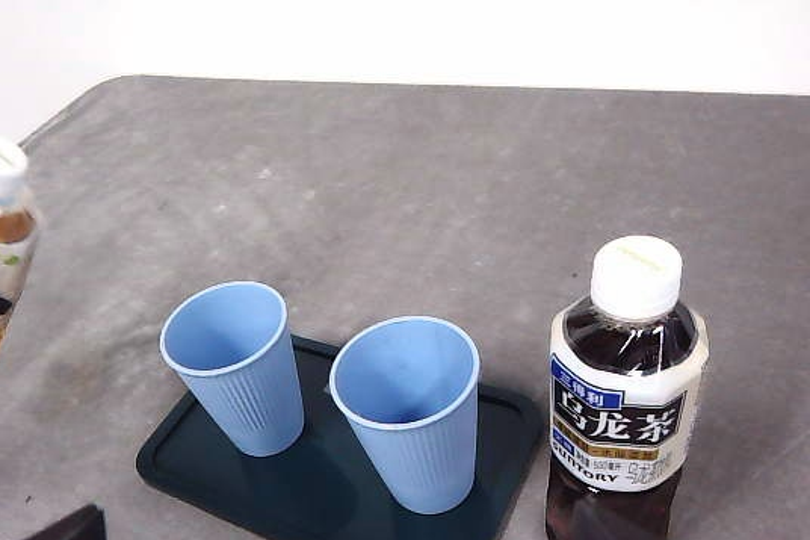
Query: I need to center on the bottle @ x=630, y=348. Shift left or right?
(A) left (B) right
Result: (B)
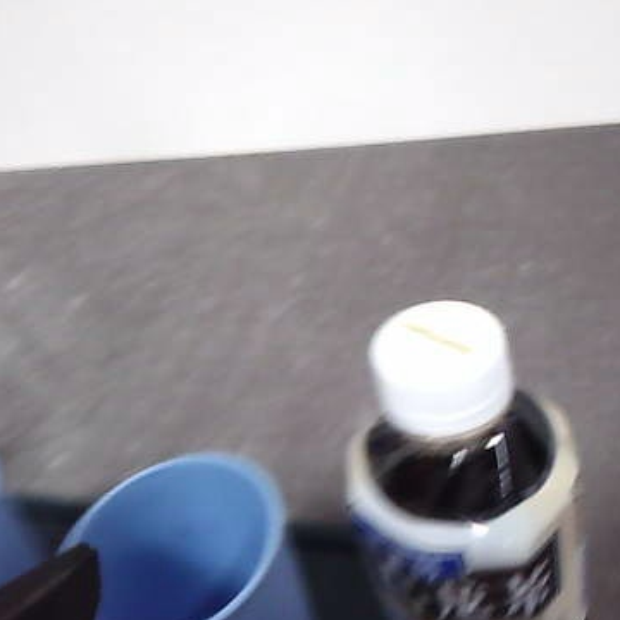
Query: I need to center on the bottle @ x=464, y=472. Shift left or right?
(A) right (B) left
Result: (A)
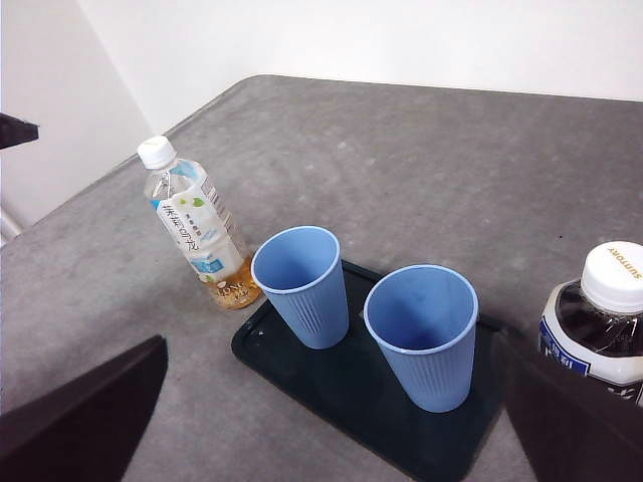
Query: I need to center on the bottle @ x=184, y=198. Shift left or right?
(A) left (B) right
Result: (A)
